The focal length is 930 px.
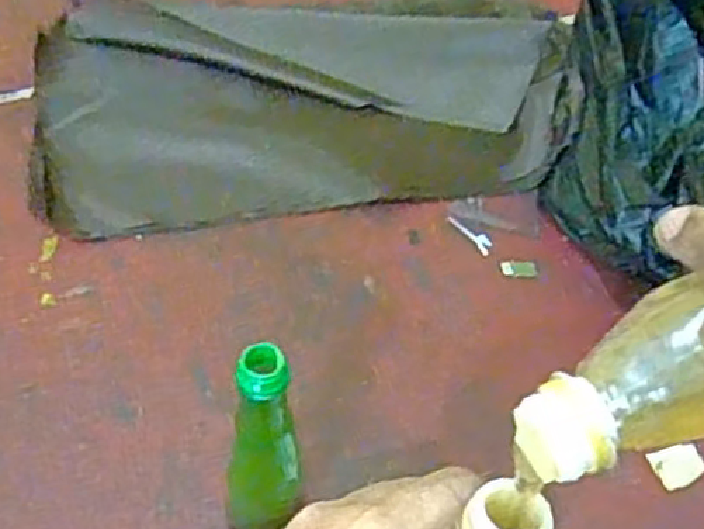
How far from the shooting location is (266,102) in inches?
41.31

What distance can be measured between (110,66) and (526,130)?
1.548 feet

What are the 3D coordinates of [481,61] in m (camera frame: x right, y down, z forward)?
(0.155, -0.246, 1.144)

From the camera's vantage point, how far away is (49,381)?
2.528ft

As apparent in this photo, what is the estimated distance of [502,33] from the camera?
117.0 centimetres

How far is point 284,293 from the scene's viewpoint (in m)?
0.859

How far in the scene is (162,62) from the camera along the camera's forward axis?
1068 mm

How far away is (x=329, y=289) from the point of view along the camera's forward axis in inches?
34.34

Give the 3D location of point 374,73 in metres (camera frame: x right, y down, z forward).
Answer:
(0.025, -0.228, 1.123)

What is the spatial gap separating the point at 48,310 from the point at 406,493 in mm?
583

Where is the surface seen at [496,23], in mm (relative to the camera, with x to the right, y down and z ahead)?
(179, -301, 1181)

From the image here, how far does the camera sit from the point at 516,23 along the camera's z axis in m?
1.179

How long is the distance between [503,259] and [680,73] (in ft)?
0.857

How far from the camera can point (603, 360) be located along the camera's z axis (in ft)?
0.869

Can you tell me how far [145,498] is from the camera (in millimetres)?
699

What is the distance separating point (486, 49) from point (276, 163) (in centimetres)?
34.0
